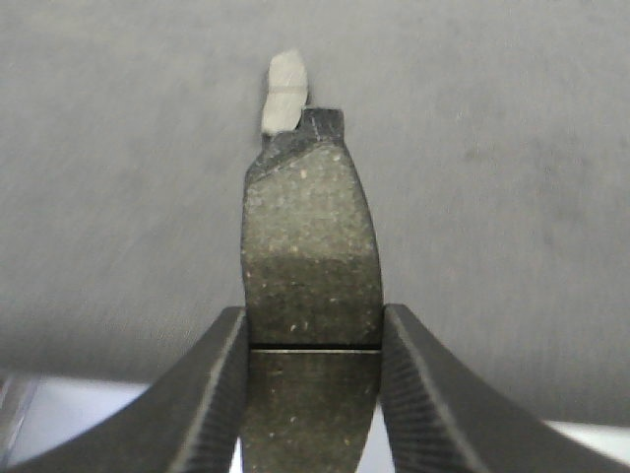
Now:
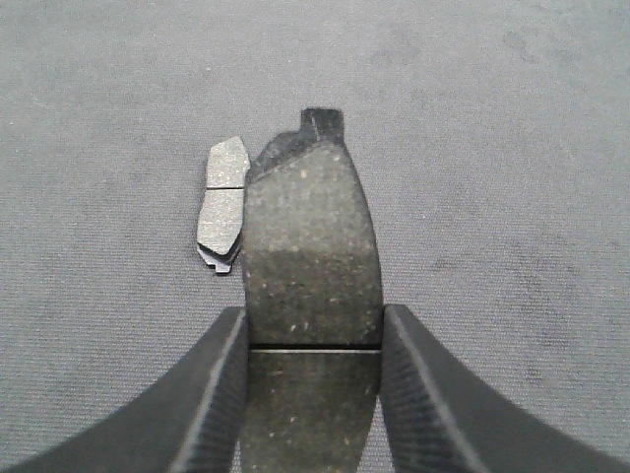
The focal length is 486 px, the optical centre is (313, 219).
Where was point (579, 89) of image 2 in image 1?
[599, 21]
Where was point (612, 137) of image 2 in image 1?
[627, 61]
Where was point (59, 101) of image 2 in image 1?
[135, 22]
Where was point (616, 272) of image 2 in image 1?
[626, 166]
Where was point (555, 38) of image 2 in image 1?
out of view
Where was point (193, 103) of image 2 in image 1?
[253, 26]
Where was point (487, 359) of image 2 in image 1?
[511, 227]
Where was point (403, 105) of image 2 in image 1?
[440, 31]
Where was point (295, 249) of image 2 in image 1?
moved
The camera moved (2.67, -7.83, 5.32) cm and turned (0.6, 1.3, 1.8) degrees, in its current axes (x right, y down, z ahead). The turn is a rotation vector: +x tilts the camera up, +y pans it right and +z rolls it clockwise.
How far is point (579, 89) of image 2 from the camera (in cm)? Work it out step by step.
Match in image 1: (599, 21)
Lens distortion: small
Without the rotation = (599, 21) rotated by (-0.6, -1.3, -1.8) degrees = (577, 21)
Parallax in y = 21 − 89 = -68 px
Pixels from centre = 21 − 219 = -198 px
Depth = (focal length × move down − pixels from centre × move ahead) / parallax = (486 × (-7.83) − (-198) × 5.32) / (-68) = (-3805.38 − (-1053.36)) / (-68) = -2752.02 / (-68) = 40.5 cm
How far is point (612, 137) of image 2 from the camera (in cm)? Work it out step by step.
Match in image 1: (627, 61)
Lens distortion: small
Without the rotation = (627, 61) rotated by (-0.6, -1.3, -1.8) degrees = (606, 59)
Parallax in y = 59 − 137 = -78 px
Pixels from centre = 59 − 219 = -160 px
Depth = (focal length × move down − pixels from centre × move ahead) / parallax = (486 × (-7.83) − (-160) × 5.32) / (-78) = (-3805.38 − (-851.2)) / (-78) = -2954.18 / (-78) = 37.9 cm
